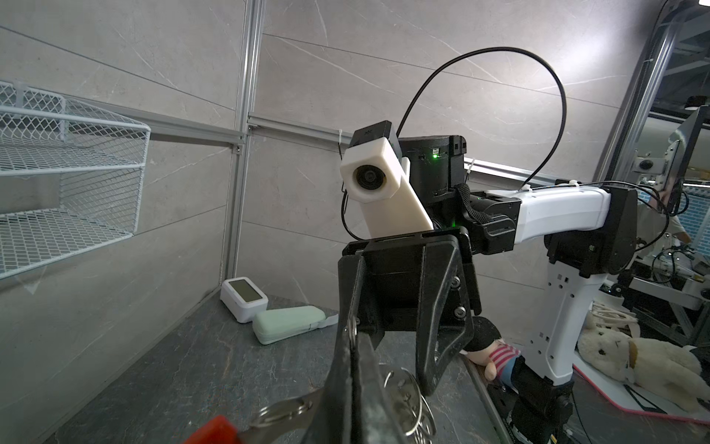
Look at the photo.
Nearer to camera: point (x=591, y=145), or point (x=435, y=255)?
Point (x=435, y=255).
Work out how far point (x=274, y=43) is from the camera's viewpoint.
Around 26.8 inches.
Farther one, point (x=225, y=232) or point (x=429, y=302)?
Point (x=225, y=232).
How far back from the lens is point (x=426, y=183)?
Around 9.5 inches.
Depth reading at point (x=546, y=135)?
Around 27.0 inches.
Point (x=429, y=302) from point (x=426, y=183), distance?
Around 5.1 inches.
